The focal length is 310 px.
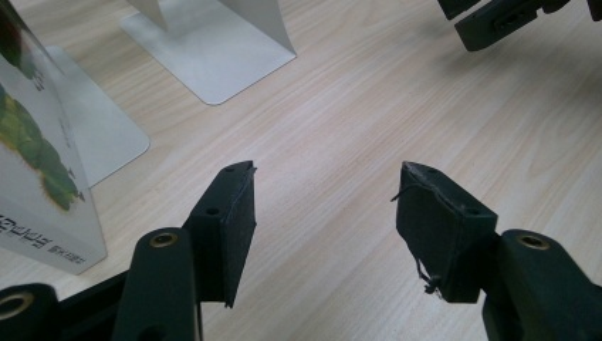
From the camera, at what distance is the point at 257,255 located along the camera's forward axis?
16.5 cm

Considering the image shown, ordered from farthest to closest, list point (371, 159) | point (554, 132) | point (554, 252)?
point (554, 132) > point (371, 159) > point (554, 252)

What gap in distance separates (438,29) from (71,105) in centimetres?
30.6

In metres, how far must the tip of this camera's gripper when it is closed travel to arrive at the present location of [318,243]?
0.065

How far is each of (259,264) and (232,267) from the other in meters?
0.089

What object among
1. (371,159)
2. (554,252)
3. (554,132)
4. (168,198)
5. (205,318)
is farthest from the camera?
(554,132)

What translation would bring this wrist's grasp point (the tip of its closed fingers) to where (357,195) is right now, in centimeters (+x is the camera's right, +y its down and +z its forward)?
(2.4, 0.7, 7.4)

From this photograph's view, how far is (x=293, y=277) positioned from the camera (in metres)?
0.159

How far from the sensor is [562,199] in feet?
0.638

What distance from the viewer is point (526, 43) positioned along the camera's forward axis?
28.0 centimetres

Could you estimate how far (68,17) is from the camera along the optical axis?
26.1 cm

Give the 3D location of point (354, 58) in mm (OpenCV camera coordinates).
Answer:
(44, -92, 254)

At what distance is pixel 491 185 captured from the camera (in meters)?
0.197

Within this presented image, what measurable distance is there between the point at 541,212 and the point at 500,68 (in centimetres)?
13.4

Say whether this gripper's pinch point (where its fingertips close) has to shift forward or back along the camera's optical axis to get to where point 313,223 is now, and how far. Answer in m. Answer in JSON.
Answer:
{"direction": "forward", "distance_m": 0.062}

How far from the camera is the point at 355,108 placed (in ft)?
0.737

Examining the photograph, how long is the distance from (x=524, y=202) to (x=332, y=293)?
13.6 centimetres

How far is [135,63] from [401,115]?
20.5 centimetres

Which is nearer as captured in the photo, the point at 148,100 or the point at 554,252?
the point at 554,252

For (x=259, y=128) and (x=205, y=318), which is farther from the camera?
(x=259, y=128)

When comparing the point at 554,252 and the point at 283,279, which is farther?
the point at 283,279

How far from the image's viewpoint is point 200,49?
24.8 cm

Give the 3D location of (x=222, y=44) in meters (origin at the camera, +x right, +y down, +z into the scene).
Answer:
(-0.065, -0.103, 0.252)

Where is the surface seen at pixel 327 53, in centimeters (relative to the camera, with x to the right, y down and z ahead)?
(2.2, -9.7, 25.5)

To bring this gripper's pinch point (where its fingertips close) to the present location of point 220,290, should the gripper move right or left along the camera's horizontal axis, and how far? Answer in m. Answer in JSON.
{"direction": "left", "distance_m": 0.029}

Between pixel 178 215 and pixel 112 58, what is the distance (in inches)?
5.91

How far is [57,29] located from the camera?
0.252 meters
